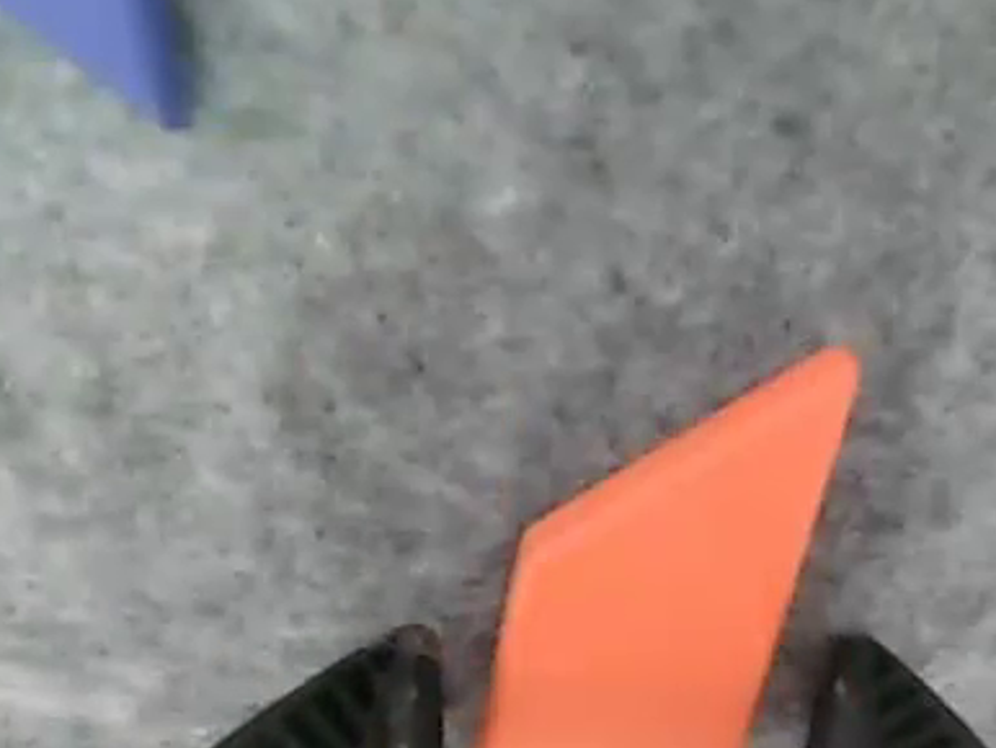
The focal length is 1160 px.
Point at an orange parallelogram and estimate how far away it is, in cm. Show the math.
Position in the image: (651, 584)
Edges: (504, 618), (758, 698)
Size in pixels = √((758 - 504)² + (698 - 618)²) = 266 px
Real size ≈ 2.7 cm
Distance from the camera = focal length · real size / size in pixels = 1160 · 2.7 / 266 = 11.8 cm
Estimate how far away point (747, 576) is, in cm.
11.2
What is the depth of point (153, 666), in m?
0.120
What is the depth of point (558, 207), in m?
0.108
